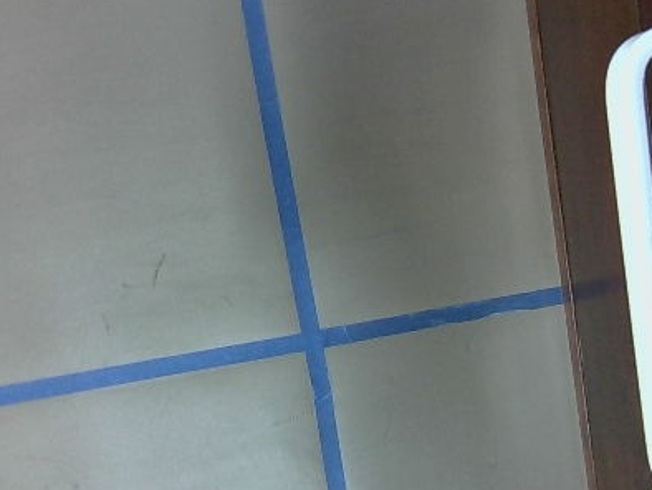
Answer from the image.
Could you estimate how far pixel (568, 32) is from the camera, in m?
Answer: 0.358
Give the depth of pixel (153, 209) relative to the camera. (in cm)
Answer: 39.5
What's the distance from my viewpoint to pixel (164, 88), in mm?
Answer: 390
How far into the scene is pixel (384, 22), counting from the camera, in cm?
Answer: 39.7
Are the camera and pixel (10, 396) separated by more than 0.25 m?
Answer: yes
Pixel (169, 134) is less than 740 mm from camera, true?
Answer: yes
